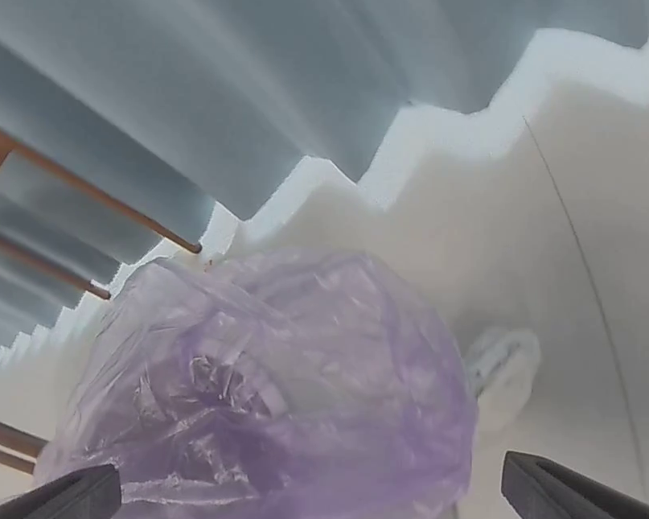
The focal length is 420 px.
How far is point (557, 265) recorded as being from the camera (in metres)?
0.351

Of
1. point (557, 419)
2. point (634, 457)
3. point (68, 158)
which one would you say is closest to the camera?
point (634, 457)

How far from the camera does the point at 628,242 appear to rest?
0.314 meters

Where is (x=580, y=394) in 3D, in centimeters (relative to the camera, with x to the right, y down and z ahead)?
(21.0, 10.9, 29.8)

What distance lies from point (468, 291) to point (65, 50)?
522mm

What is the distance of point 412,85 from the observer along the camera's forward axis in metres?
0.495

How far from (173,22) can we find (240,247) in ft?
1.210

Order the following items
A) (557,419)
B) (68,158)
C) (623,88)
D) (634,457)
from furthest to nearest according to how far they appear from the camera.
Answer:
1. (68,158)
2. (623,88)
3. (557,419)
4. (634,457)

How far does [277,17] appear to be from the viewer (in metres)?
0.377

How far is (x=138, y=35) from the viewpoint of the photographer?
43.9 centimetres

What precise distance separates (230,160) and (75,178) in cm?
24.0

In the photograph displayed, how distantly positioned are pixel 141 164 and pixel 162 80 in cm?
18.3

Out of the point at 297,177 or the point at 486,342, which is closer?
the point at 486,342

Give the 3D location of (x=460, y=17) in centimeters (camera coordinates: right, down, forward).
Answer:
(13.6, -24.1, 36.9)

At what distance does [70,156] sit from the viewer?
0.543 m

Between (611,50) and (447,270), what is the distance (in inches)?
12.77

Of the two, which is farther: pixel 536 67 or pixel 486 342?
pixel 536 67

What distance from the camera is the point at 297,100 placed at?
433 millimetres

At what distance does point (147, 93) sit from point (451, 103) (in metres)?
0.380

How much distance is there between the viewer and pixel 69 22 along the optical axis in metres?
0.390

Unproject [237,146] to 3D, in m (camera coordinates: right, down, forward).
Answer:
(-0.125, -0.163, 0.580)

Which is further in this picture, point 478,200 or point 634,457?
point 478,200

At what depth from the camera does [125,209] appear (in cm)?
63.0
